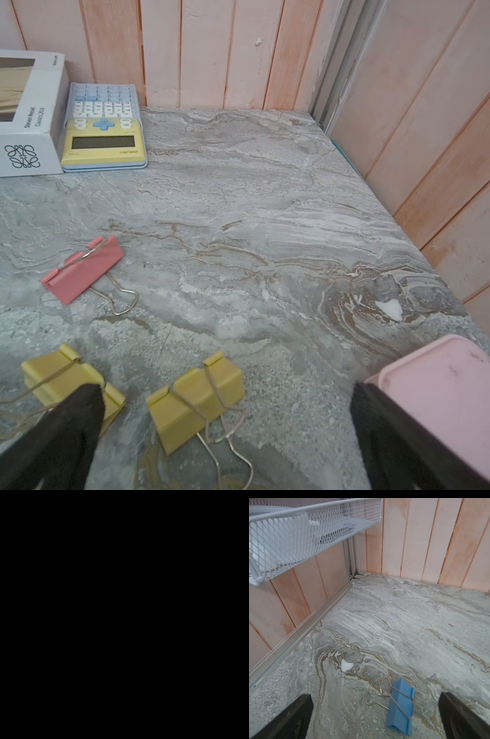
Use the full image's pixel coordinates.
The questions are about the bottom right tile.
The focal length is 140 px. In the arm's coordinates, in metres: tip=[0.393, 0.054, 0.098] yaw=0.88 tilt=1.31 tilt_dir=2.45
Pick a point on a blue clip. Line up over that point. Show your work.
Blue clip: pixel (401, 706)
Spot straight below the gripper: (376, 730)
Gap right in the picture ≈ 0.029 m
Gap up in the picture ≈ 0.018 m
Picture right, in the arm's axes = (cos(yaw), sin(yaw)) = (cos(0.88), sin(0.88)) = (0.637, 0.771)
Picture up, in the arm's axes = (-sin(yaw), cos(yaw)) = (-0.771, 0.637)
Move = gap right × picture right + gap up × picture up = 0.029 × (0.637, 0.771) + 0.018 × (-0.771, 0.637) = (0.005, 0.034) m
Target = tip + move = (0.393, 0.054) + (0.005, 0.034) = (0.398, 0.088) m
Distance to move = √(0.005² + 0.034²) = 0.034 m
Lined up to begin with (within 0.02 m)? 0.034 ≥ 0.02, so no
